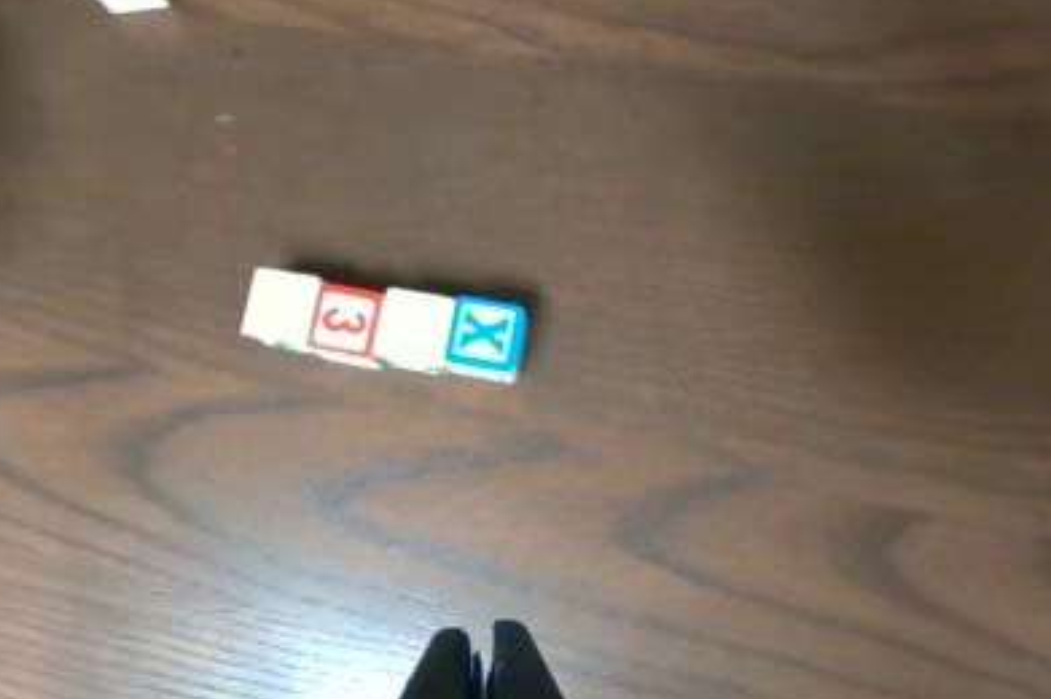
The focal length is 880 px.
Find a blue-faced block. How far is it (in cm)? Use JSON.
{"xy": [487, 337], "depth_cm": 36.7}
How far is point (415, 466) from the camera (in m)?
0.394
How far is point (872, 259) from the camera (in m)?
0.383
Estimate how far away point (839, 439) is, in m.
0.375
